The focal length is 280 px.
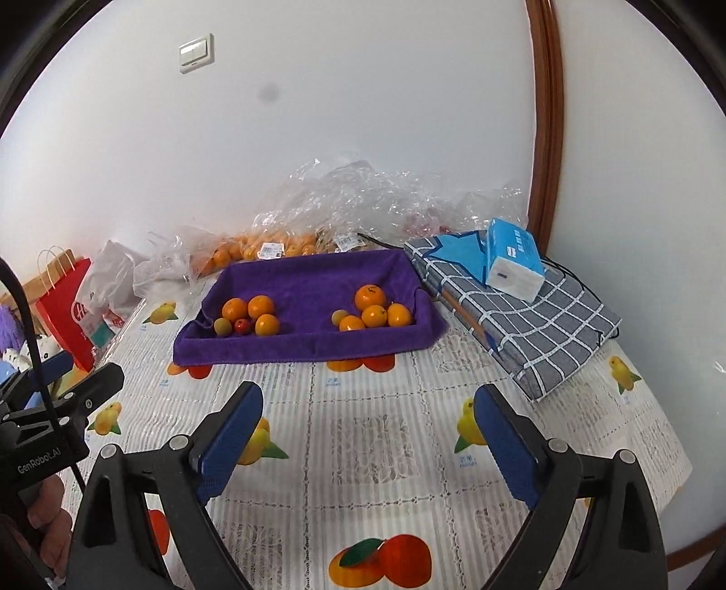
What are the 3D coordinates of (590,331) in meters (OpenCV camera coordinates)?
(0.313, 0.033, 0.303)

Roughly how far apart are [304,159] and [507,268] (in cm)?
45.9

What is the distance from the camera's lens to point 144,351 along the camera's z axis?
35.0cm

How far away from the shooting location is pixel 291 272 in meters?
0.481

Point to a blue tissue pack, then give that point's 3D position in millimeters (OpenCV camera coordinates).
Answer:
(515, 258), at (213, -72, 362)

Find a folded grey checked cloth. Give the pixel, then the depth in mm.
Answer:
(544, 317), 352 mm

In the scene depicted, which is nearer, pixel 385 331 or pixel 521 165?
pixel 385 331

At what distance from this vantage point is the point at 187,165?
1.611 ft

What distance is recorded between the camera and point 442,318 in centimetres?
37.9

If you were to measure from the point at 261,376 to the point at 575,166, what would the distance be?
0.735 metres

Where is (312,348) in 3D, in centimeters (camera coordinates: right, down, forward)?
(-6.6, 4.8, 32.7)

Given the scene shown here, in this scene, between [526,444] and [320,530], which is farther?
[320,530]

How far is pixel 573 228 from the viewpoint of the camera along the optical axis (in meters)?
0.509

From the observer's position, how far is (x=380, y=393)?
0.297m

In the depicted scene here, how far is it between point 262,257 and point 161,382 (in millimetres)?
321

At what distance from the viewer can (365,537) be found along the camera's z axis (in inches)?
6.84

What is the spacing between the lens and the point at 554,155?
1.581ft

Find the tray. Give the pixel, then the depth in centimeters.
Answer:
(308, 347), 32.6 centimeters

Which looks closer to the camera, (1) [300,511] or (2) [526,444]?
(2) [526,444]

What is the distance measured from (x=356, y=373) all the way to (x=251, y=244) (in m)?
0.397
